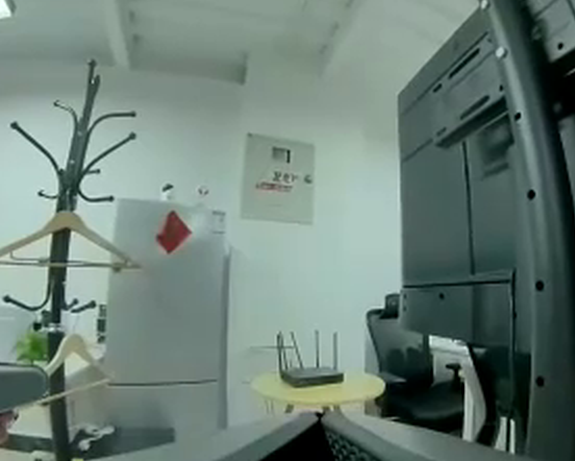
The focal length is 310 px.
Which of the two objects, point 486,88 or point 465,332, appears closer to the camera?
point 486,88

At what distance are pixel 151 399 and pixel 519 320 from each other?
1448 millimetres

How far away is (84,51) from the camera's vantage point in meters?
2.112

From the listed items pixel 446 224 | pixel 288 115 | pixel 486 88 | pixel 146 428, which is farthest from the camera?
pixel 288 115

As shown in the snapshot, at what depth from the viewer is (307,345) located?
186.9 cm

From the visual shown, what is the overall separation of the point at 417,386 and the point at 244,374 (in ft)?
3.870

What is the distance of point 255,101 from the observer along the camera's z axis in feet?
7.048

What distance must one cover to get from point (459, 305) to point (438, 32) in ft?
7.326

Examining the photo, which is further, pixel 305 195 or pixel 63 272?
pixel 305 195

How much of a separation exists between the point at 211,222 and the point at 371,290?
46.64 inches

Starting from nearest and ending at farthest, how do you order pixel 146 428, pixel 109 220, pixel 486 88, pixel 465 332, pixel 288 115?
pixel 486 88 → pixel 465 332 → pixel 146 428 → pixel 109 220 → pixel 288 115

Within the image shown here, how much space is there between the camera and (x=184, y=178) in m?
2.061

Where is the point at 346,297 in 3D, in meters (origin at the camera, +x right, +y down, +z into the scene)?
(0.390, 0.440, 2.004)

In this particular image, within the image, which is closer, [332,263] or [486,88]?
[486,88]

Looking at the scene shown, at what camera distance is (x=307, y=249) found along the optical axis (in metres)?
1.995

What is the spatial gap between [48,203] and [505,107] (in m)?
2.375

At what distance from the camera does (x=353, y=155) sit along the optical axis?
2242 millimetres

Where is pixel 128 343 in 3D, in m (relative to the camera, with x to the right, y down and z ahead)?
(-0.717, 0.485, 1.275)

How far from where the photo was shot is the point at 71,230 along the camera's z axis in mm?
794

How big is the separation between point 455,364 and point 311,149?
1767 millimetres

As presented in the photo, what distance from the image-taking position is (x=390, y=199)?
89.26 inches

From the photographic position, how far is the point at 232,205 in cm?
196.1

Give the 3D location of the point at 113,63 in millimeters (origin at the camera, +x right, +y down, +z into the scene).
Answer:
(-1335, -1278, 2143)
